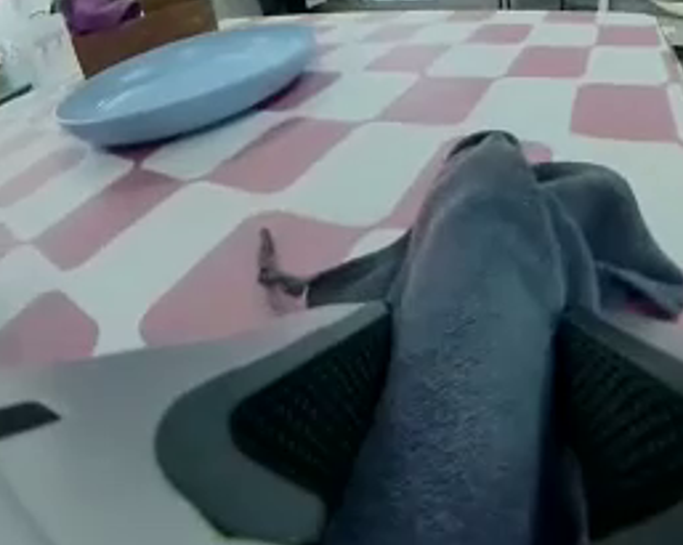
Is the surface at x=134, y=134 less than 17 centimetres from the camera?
no
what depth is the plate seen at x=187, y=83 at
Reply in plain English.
About 39.7 centimetres.
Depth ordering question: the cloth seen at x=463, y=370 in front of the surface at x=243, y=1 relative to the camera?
yes
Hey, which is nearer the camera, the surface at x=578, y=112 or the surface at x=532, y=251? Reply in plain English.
The surface at x=532, y=251.
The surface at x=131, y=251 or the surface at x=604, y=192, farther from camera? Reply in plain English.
I'd go with the surface at x=131, y=251.
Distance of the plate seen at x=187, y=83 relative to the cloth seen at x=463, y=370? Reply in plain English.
Around 41.7 centimetres, point to point.
